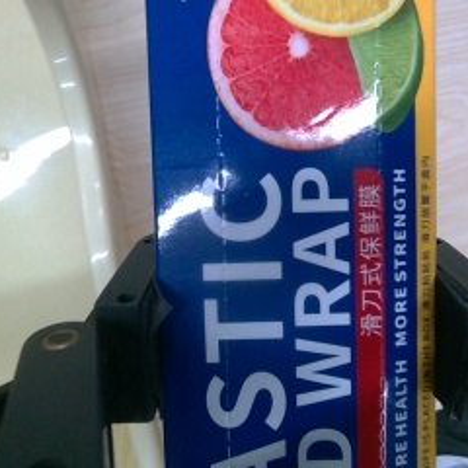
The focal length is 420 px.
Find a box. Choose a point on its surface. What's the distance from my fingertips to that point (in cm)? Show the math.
Where the fingertips would meet: at (281, 262), depth ~ 11.4 cm
Box: at (293, 86), depth ~ 7.7 cm
Forward = object depth - fingertip depth = 7.7 - 11.4 = -3.7 cm
Right of the fingertips ~ -0.1 cm
Down from the fingertips ~ -3.4 cm
Distance = sqrt(forward**2 + right**2 + down**2) = sqrt((-3.7)**2 + (-0.1)**2 + (-3.4)**2) = 5.0 cm
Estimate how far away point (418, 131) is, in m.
0.08
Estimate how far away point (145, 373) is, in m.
0.07
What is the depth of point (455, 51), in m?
0.34
